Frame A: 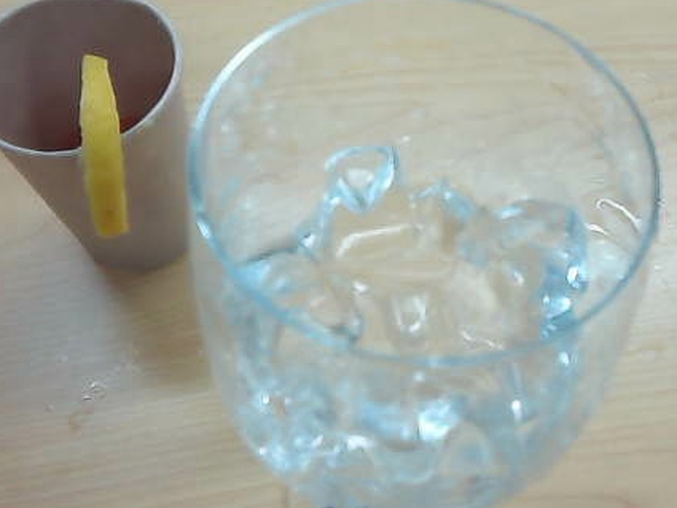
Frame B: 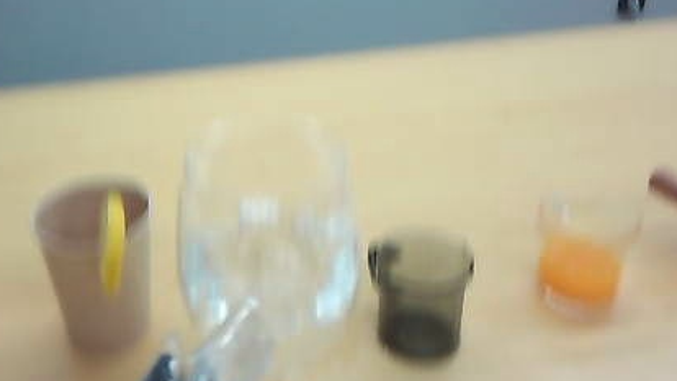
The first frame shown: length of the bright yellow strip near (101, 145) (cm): 5.4
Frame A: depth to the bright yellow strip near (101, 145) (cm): 20.0
